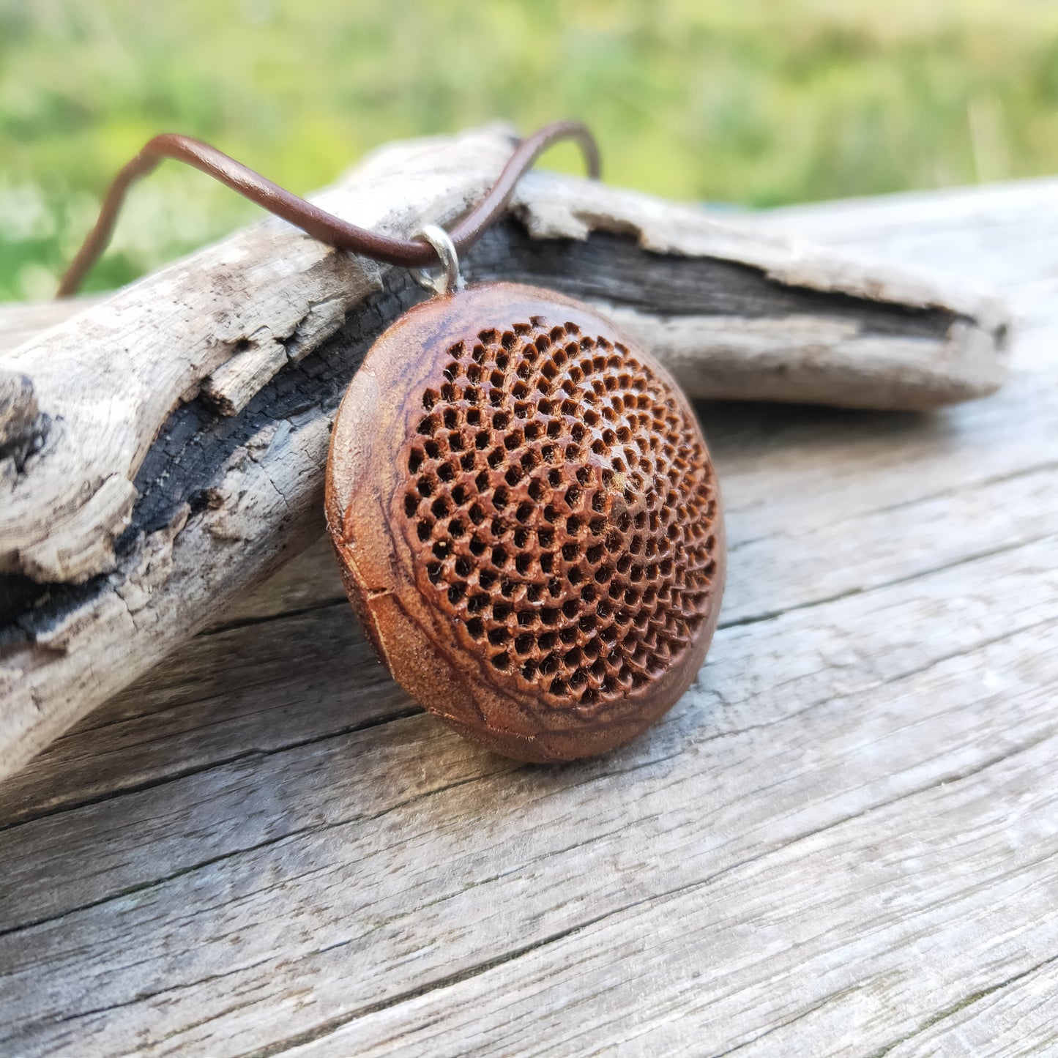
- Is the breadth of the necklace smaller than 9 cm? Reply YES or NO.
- YES
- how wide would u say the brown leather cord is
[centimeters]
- roughly 0.3 cm
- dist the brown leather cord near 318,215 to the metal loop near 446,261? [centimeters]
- Estimated: 1.3 cm.
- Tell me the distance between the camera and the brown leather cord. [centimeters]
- The depth is 12.2 cm.
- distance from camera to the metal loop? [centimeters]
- That's 12.5 cm.
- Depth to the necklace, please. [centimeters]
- Looks like 11.7 cm.
